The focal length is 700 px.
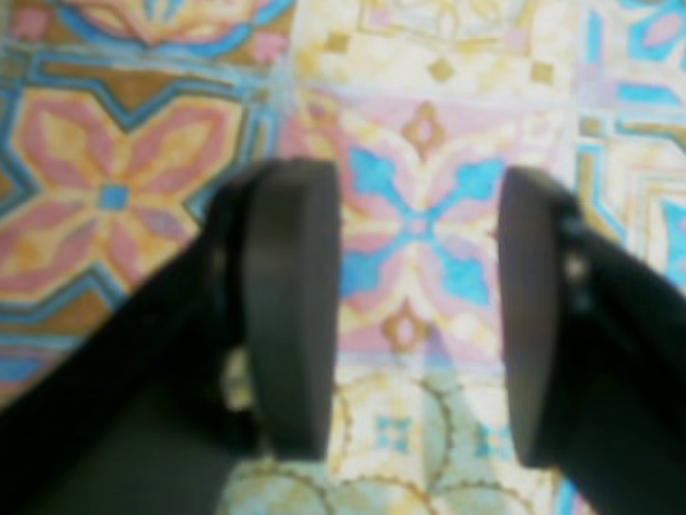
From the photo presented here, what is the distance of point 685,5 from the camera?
0.736 feet

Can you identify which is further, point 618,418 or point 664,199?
point 664,199

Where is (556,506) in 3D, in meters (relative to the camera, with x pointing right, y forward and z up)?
(0.059, 0.189, -0.069)

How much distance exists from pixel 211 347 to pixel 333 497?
0.375 ft

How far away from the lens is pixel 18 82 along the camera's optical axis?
21.3 cm

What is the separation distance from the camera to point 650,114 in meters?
0.215

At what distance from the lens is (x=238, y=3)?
22.0 cm

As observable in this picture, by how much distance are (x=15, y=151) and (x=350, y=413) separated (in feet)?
0.394

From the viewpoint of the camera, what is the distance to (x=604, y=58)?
219mm

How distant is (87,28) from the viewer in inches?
8.53

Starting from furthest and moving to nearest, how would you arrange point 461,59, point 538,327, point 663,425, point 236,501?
point 461,59
point 236,501
point 538,327
point 663,425

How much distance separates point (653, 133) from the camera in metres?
0.214

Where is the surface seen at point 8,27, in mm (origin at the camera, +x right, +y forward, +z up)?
(-98, 216, 68)

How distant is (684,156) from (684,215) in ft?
0.064

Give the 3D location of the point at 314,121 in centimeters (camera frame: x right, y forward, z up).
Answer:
(-0.8, 21.2, 4.1)

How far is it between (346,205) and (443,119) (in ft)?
0.134

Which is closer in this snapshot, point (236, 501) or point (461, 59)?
point (236, 501)

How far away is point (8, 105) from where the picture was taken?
0.692 feet

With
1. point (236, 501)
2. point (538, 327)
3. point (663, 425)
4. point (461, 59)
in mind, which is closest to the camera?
point (663, 425)

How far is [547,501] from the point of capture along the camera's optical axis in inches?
7.43

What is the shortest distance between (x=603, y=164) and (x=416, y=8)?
0.077 metres

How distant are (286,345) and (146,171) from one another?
132 millimetres

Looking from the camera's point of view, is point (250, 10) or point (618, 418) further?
point (250, 10)
